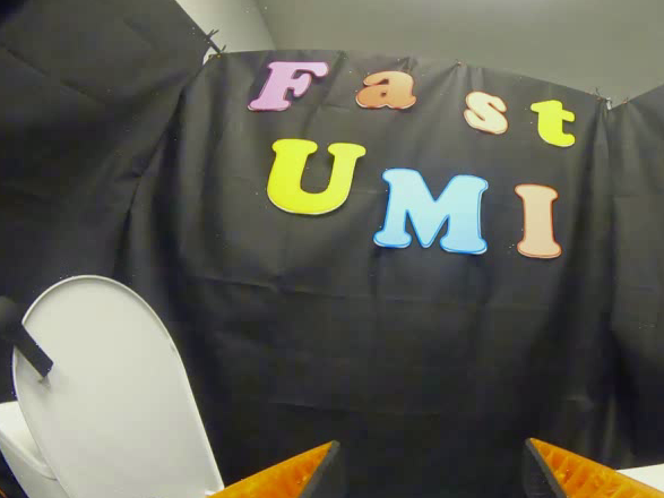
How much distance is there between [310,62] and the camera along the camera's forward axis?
1.34 m

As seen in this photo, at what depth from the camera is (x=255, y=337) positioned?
1.11 metres

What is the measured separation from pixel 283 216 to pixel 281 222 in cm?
2.2

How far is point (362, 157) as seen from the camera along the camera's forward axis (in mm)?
1226

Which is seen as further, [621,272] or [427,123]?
[427,123]

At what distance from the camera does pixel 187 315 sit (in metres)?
1.14

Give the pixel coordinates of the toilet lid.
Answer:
(111, 401)

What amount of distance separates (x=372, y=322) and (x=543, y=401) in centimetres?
67.1

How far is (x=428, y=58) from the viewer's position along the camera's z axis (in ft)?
4.40

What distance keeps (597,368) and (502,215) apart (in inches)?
27.21

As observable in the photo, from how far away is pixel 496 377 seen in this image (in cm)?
103.4

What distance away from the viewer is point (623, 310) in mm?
900

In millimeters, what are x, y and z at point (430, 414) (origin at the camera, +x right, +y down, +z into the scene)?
(287, 600, 1031)

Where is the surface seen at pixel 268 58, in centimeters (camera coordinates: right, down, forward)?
(-32.8, -91.4, 137.0)

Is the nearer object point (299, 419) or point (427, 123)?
point (299, 419)

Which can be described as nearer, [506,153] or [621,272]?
[621,272]

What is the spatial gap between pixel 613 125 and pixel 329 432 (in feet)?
5.67

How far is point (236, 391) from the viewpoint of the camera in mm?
1083
